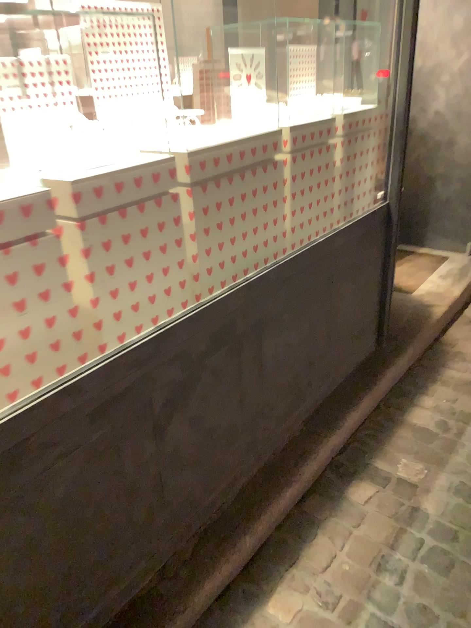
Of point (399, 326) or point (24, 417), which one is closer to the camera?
point (24, 417)

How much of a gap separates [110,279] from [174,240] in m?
0.25

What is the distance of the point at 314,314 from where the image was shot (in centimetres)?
188

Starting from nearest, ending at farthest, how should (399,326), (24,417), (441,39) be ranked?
(24,417) < (399,326) < (441,39)

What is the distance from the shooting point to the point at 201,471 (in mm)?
1533

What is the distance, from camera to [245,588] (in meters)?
1.46

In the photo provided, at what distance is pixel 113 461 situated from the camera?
1.20 metres

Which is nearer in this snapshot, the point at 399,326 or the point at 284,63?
the point at 399,326

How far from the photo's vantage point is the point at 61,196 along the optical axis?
1.18 m

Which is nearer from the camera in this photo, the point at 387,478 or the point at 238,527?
the point at 238,527

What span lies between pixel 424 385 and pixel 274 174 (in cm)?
122

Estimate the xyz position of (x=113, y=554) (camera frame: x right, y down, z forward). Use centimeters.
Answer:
(-30, 61, 128)

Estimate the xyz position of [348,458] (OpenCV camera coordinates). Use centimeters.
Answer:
(42, 57, 195)

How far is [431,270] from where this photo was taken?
10.9 ft

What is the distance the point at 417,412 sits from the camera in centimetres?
219

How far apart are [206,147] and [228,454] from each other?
942 mm

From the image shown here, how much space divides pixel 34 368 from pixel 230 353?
54 centimetres

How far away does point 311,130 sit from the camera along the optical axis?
204cm

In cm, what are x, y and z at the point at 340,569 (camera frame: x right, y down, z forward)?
(31, 76, 152)

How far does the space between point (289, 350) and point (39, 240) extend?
94cm

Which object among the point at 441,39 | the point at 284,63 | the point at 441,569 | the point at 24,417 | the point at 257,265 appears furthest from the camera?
the point at 284,63

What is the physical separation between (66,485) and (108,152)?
855 mm

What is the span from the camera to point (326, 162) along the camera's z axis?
215 centimetres
